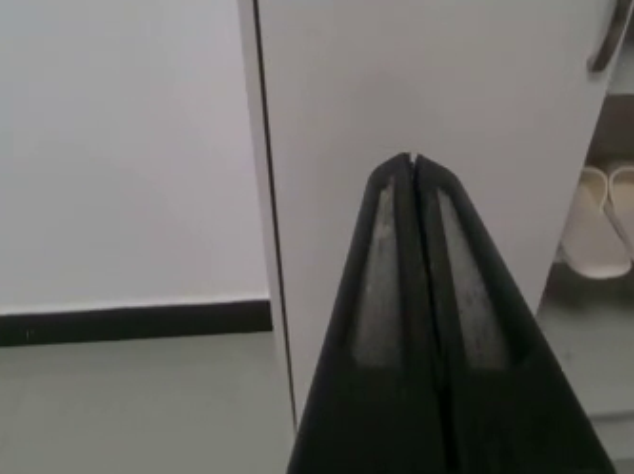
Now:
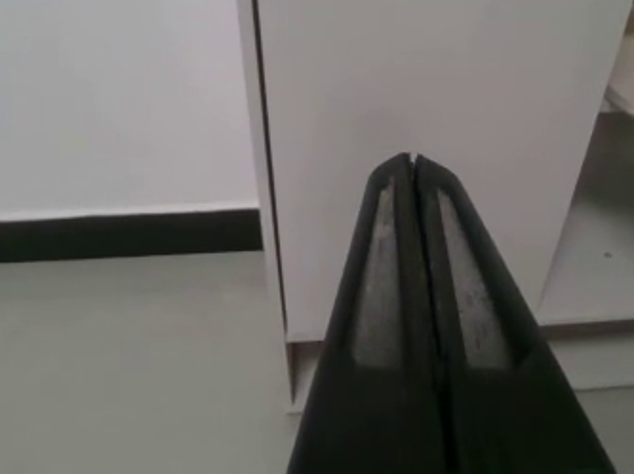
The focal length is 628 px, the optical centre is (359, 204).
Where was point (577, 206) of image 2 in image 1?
[544, 307]
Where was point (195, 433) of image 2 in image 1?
out of view
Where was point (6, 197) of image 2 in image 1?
[52, 292]
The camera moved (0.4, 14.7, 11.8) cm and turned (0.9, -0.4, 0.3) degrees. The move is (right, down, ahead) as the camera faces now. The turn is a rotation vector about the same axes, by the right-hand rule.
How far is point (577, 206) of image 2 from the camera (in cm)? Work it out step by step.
Match in image 1: (544, 307)
Lens distortion: small
Corrected for the turn = (544, 307) rotated by (-0.9, 0.4, -0.3) degrees = (550, 316)
Disparity in y = 316 - 206 = 110 px
Pixels from centre = 316 - 204 = 112 px
Depth = (focal length * move down - pixels from centre * move ahead) / disparity = (628 * 14.7 - 112 * 11.8) / 110 = (9231.6 - 1321.6) / 110 = 7910 / 110 = 71.9 cm
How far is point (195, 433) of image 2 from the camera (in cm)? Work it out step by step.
Match in image 1: out of view, so can't triangulate
Depth: about 66.0 cm
